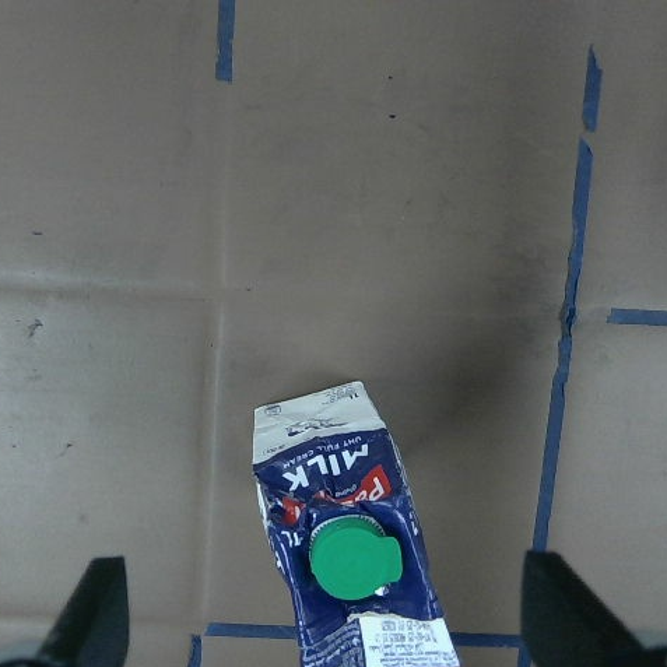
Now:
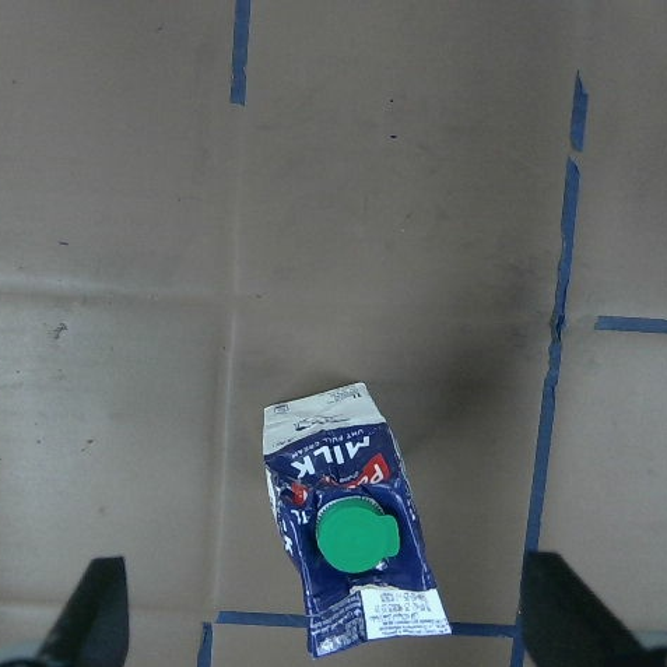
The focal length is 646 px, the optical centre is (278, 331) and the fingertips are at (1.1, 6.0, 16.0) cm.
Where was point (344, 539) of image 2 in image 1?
[341, 563]
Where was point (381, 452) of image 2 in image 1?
[380, 463]
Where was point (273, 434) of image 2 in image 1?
[263, 439]
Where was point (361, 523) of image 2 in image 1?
[359, 546]
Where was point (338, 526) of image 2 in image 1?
[334, 548]
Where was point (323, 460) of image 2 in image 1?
[317, 471]
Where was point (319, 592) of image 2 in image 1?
[313, 621]
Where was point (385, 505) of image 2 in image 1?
[386, 525]
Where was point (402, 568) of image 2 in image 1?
[404, 594]
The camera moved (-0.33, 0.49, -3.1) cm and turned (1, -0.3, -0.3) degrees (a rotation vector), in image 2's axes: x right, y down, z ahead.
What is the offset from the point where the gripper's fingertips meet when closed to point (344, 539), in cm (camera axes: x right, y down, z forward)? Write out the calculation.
Same point in image 1: (341, 563)
Lens distortion: small
Corrected for the turn = (341, 563) rotated by (-1, 0.3, 0.3) degrees = (344, 576)
Shift in y = 576 - 539 = 37 px
Pixels from centre = 576 - 331 = 245 px
Depth = (focal length * move down - pixels from centre * move ahead) / shift = (646 * 0.49 - 245 * (-3.1)) / 37 = (316.54 - (-759.5)) / 37 = 1076.04 / 37 = 29.1 cm
Right of the camera = (x - centre x) * depth / focal length = (344 - 278) * 29.1 / 646 = 3.0 cm
Down from the camera = (y - centre y) * depth / focal length = (539 - 331) * 29.1 / 646 = 9.4 cm
From the fingertips = (right, down, depth) - fingertips = (3.0, 9.4, 29.1) - (1.1, 6.0, 16.0) = (1.9, 3.4, 13.1) cm
Between the fingers? no
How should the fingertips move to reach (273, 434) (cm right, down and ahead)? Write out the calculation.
Same point in image 1: (263, 439)
Lens distortion: small
Corrected for the turn = (263, 439) rotated by (-1, 0.3, 0.3) degrees = (266, 451)
Shift in y = 451 - 434 = 17 px
Pixels from centre = 451 - 331 = 120 px
Depth = (focal length * move down - pixels from centre * move ahead) / shift = (646 * 0.49 - 120 * (-3.1)) / 17 = (316.54 - (-372)) / 17 = 688.54 / 17 = 40.5 cm
Right of the camera = (x - centre x) * depth / focal length = (273 - 278) * 40.5 / 646 = -0.3 cm
Down from the camera = (y - centre y) * depth / focal length = (434 - 331) * 40.5 / 646 = 6.5 cm
From the fingertips = (right, down, depth) - fingertips = (-0.3, 6.5, 40.5) - (1.1, 6.0, 16.0) = (-1.4, 0.5, 24.5) cm
Between the fingers? no
